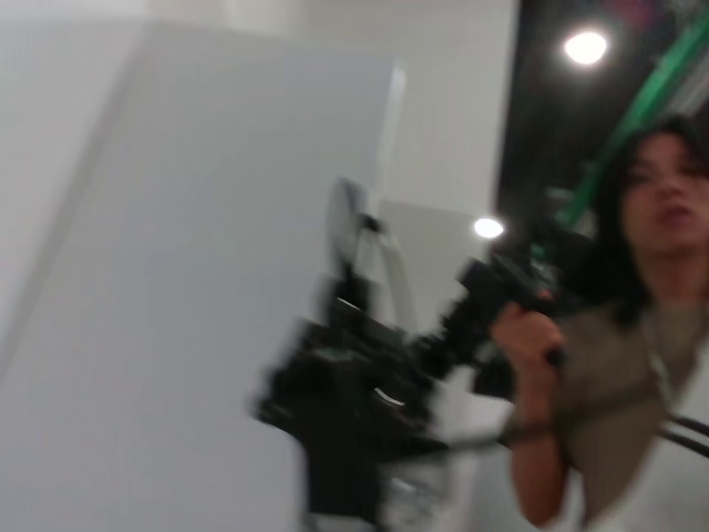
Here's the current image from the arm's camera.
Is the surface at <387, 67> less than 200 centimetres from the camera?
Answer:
yep
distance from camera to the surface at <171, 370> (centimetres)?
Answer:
Roughly 80.5 centimetres.
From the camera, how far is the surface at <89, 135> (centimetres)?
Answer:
It's 93.2 centimetres away.
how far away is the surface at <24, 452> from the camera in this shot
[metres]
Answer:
Estimated at 0.759 metres.
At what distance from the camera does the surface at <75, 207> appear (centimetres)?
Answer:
Approximately 90.8 centimetres.
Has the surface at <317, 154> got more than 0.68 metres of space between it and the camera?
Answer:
yep
